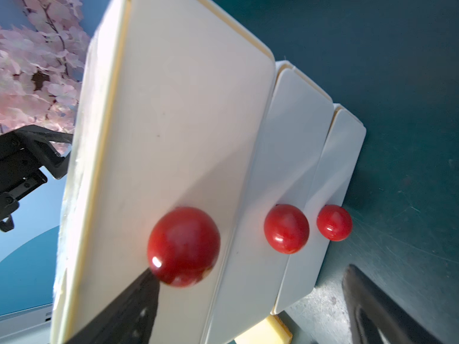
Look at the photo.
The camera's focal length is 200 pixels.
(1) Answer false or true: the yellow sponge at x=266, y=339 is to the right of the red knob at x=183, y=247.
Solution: true
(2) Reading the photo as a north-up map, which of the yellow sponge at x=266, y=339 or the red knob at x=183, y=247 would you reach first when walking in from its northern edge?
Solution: the red knob
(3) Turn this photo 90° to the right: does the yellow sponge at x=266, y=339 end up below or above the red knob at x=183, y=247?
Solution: below
